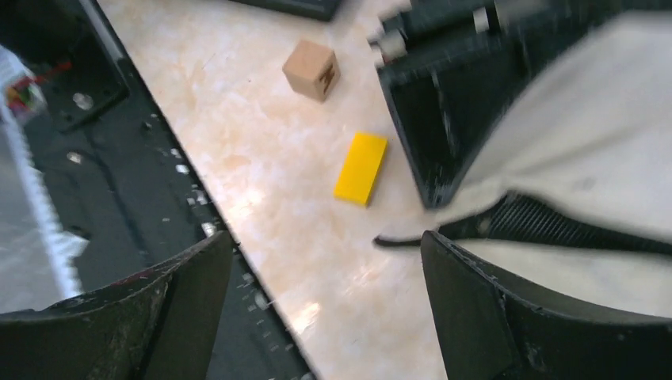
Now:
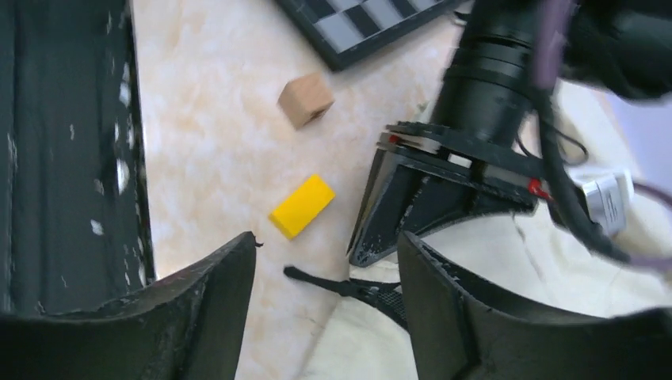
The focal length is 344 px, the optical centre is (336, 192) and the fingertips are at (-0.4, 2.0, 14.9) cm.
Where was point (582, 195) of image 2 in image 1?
out of view
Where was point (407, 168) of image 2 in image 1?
[403, 85]
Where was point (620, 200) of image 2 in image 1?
out of view
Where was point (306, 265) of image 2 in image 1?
[396, 223]
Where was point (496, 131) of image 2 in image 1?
out of view
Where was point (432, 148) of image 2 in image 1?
[401, 49]
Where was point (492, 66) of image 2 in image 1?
out of view
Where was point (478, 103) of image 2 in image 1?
out of view
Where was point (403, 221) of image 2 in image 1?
[450, 135]
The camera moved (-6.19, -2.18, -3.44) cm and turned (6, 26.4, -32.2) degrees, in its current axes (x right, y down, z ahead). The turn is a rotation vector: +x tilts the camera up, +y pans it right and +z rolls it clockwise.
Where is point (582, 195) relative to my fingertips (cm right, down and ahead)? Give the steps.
Same point in image 1: out of view, so can't triangulate
Depth ≈ 21.1 cm
Right of the camera ≈ 15.3 cm
Down from the camera ≈ 0.2 cm
Offset = (right, down, depth) - fingertips = (15.3, 0.2, 21.1) - (-0.4, 2.0, 14.9) = (15.7, -1.8, 6.2) cm
Would the fingertips close on that exact spot? no
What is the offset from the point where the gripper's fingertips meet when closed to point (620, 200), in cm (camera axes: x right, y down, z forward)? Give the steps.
Same point in image 1: out of view, so can't triangulate
Depth ≈ 21.1 cm
Right of the camera ≈ 17.8 cm
Down from the camera ≈ 0.5 cm
Offset = (right, down, depth) - fingertips = (17.8, 0.5, 21.1) - (-0.4, 2.0, 14.9) = (18.2, -1.5, 6.2) cm
Would the fingertips close on that exact spot? no
